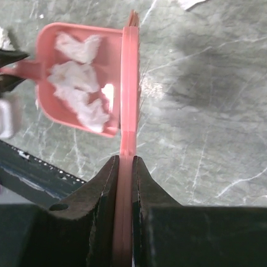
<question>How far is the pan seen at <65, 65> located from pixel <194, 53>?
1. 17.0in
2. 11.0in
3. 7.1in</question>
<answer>3</answer>
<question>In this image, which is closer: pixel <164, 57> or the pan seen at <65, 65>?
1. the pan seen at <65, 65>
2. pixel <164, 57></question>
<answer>2</answer>
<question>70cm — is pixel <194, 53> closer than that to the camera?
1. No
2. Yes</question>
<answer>2</answer>
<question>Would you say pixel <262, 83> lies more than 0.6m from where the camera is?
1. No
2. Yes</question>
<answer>1</answer>
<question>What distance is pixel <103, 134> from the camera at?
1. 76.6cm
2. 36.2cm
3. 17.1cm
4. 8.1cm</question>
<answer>2</answer>
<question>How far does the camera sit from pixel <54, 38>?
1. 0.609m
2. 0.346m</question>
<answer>2</answer>
